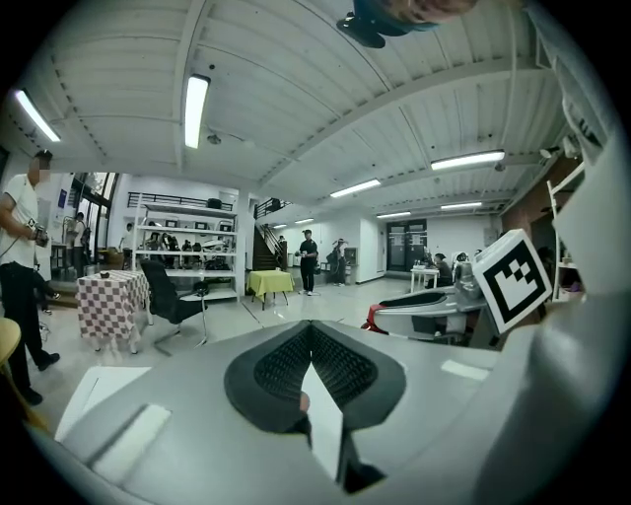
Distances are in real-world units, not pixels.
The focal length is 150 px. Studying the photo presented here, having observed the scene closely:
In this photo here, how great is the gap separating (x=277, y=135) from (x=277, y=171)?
3.082 ft

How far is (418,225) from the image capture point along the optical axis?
513.0 cm

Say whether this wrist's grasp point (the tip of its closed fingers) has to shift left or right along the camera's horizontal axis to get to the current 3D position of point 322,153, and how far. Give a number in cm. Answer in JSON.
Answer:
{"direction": "right", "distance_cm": 16.7}

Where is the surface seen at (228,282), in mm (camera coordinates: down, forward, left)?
(763, 3260, 2040)

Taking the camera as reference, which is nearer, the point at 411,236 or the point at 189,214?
the point at 189,214

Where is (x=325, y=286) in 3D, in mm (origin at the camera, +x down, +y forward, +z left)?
(1165, 4770, -406)

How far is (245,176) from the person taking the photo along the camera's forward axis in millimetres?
3244

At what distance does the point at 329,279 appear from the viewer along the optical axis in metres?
5.319

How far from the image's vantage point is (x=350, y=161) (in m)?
2.650

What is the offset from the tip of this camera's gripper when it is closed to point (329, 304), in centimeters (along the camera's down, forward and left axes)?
(111.5, 302.6, -35.0)

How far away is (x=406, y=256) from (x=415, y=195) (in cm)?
249.4

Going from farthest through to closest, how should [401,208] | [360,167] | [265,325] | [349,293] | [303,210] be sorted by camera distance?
[303,210]
[401,208]
[349,293]
[360,167]
[265,325]

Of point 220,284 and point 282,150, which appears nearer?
point 282,150

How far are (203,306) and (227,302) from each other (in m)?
1.520

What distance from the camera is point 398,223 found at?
18.282ft

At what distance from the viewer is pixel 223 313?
2.211 meters

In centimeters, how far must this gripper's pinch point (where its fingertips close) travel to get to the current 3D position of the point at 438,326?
12.5

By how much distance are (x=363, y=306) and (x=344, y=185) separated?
120.77 inches

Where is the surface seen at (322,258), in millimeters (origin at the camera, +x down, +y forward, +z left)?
(327, 6010, -385)

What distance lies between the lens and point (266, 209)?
5.837 m

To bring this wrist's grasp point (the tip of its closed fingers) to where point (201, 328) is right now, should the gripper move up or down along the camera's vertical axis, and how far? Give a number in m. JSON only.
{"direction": "down", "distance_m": 1.009}

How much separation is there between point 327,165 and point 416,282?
460.4cm

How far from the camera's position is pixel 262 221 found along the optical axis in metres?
5.900

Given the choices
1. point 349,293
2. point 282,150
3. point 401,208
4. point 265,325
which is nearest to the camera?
point 265,325

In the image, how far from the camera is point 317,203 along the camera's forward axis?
4.893 metres

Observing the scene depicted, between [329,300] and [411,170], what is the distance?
3485 mm

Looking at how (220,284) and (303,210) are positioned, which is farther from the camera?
(303,210)
